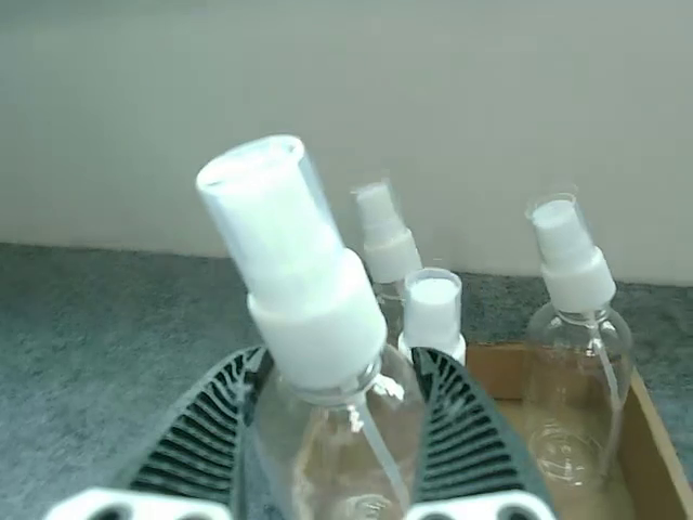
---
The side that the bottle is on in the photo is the right.
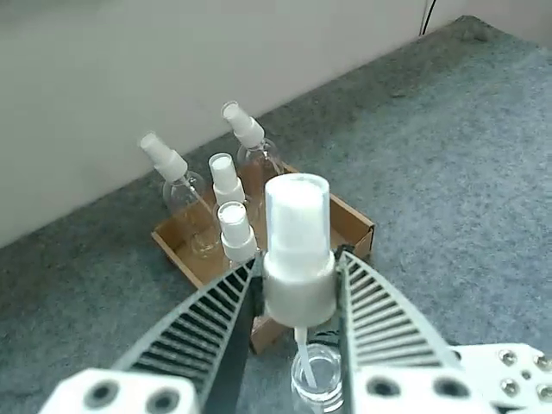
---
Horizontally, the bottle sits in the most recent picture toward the left.
